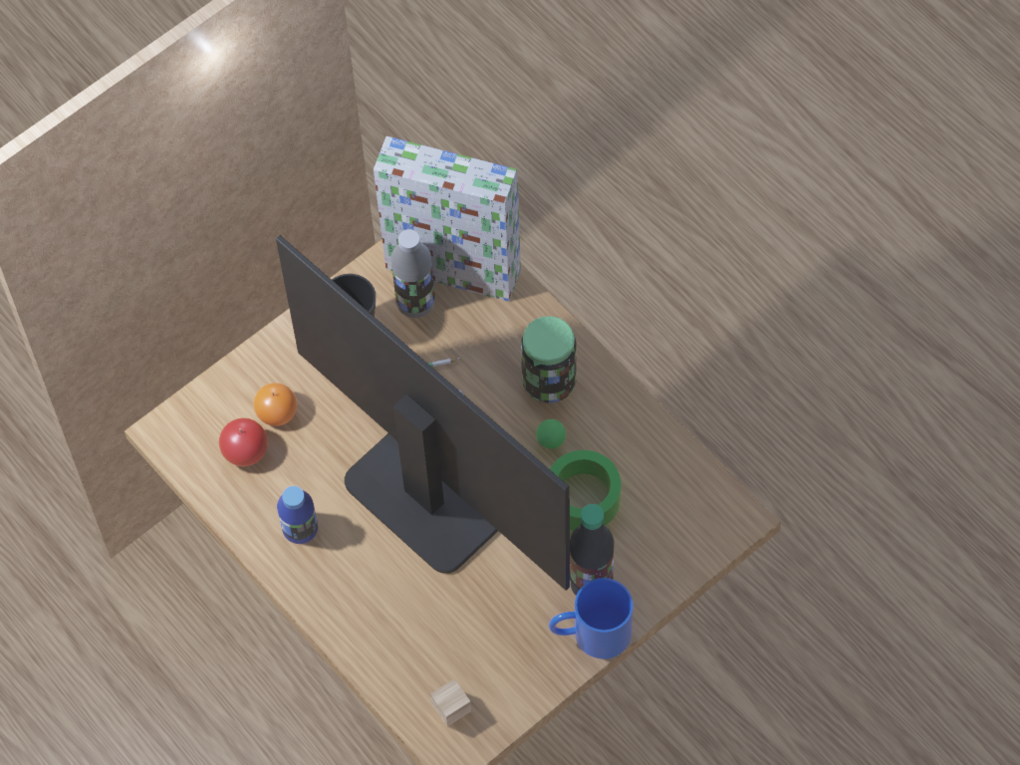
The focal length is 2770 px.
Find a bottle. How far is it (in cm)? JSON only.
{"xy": [412, 276], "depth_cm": 396.2}
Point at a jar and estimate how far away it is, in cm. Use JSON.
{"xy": [549, 360], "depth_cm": 388.9}
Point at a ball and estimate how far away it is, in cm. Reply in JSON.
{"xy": [551, 433], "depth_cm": 393.7}
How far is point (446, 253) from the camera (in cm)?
400.9
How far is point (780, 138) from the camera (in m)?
5.21
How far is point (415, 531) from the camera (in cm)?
390.7
